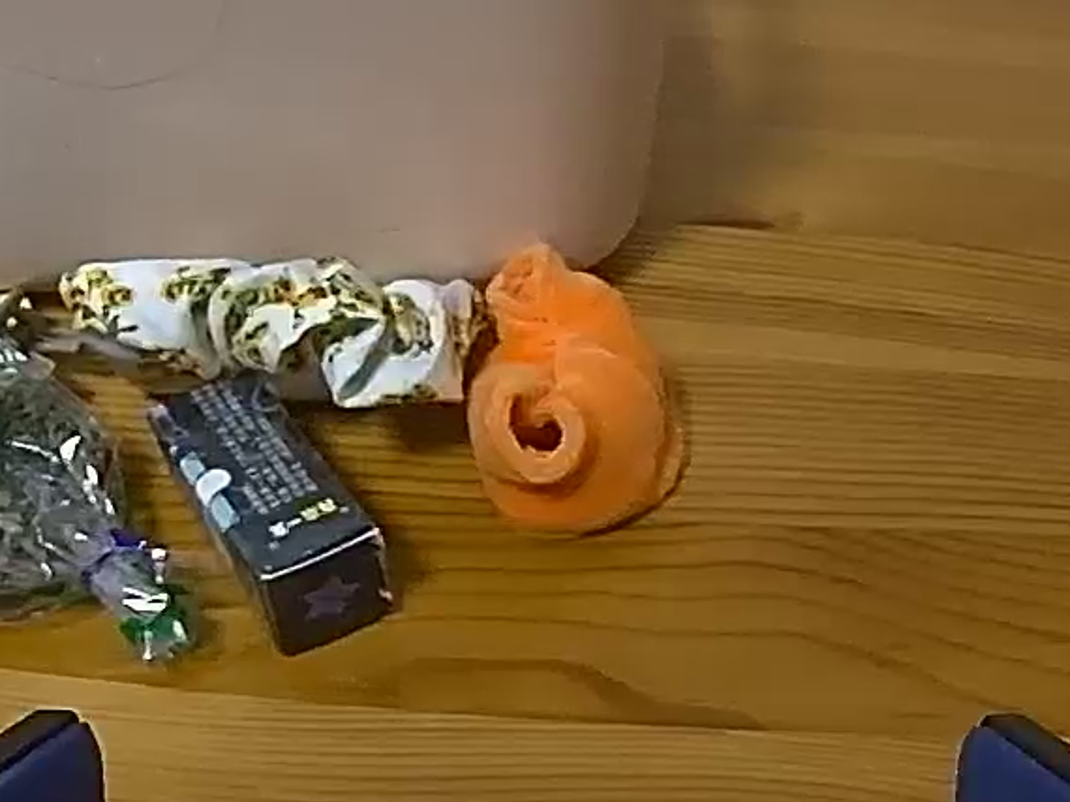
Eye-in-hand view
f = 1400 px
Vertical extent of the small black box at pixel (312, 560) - 1 inch
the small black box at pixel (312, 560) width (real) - 1 inch
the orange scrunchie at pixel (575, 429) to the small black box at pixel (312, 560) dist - 2 inches
